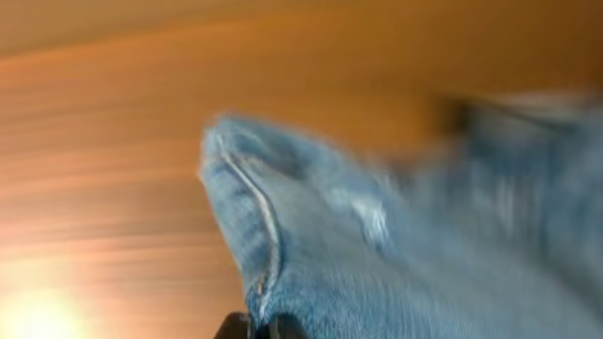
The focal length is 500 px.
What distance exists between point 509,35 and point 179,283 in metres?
0.35

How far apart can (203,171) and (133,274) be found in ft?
0.35

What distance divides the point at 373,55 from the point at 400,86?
0.136ft

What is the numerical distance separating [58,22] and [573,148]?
1.610 ft

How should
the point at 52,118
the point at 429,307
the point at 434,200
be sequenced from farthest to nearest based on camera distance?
the point at 52,118
the point at 434,200
the point at 429,307

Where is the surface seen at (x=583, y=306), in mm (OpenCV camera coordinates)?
(190, 92, 353)

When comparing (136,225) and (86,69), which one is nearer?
(136,225)

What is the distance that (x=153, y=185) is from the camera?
43.9 cm

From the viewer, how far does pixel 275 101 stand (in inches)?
17.94

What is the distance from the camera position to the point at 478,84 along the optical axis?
0.43 m

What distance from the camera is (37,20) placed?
0.49 meters

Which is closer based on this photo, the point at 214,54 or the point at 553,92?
the point at 553,92

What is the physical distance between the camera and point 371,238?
39.3 cm

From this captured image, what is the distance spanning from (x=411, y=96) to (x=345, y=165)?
8.5 cm

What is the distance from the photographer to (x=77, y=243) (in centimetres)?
42.7

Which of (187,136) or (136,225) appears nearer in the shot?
(136,225)

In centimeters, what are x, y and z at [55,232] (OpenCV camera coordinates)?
(-22.4, 5.8, 43.4)

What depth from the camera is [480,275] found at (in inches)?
14.58

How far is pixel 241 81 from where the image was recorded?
470 mm

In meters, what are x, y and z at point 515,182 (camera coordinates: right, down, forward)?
(0.161, 0.010, 0.392)

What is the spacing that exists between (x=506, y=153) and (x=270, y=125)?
0.19 metres

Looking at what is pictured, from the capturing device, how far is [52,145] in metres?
0.47

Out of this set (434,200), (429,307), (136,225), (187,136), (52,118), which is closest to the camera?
(429,307)
